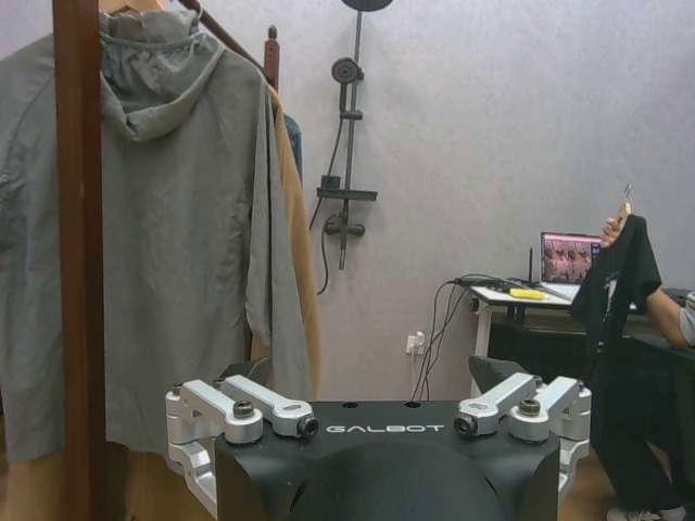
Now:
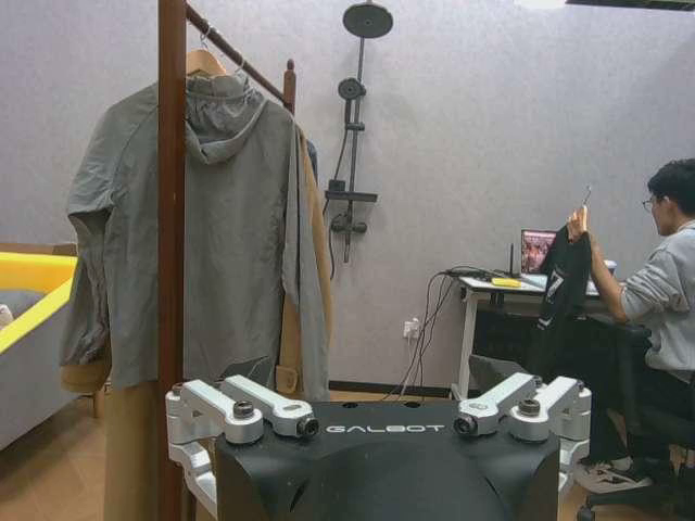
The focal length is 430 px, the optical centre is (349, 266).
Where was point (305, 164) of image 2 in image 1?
[282, 145]
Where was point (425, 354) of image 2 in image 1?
[431, 372]
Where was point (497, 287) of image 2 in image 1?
[517, 299]
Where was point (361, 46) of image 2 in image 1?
[358, 22]
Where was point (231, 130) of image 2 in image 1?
[171, 92]
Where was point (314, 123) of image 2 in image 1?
[305, 111]
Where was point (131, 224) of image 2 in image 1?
[32, 228]
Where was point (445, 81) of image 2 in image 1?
[454, 64]
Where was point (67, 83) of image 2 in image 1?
hidden
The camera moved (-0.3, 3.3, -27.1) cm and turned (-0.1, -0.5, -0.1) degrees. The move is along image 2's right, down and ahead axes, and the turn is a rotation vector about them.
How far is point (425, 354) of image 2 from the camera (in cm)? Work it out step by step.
Match in image 1: (431, 372)
Lens distortion: small
With the camera's turn undone = (431, 372) rotated by (0.1, 0.5, 0.1) degrees = (435, 372)
Parallax in y = 372 - 354 = 18 px
Pixels from centre = 372 - 266 = 106 px
Depth = (focal length · move down - pixels from centre · move ahead) / parallax = (430 · 3.3 - 106 · (-27.1)) / 18 = (1419 - (-2872.6)) / 18 = 4291.6 / 18 = 238.4 cm
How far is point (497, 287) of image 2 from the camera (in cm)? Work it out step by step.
Match in image 1: (517, 299)
Lens distortion: small
With the camera's turn undone = (517, 299) rotated by (0.1, 0.5, 0.1) degrees = (521, 299)
Parallax in x = 521 - 497 = 24 px
Pixels from centre = 521 - 349 = 172 px
Depth = (focal length · move right - pixels from centre · move ahead) / parallax = (430 · (-0.3) - 172 · (-27.1)) / 24 = (-129 - (-4661.2)) / 24 = 4532.2 / 24 = 188.8 cm
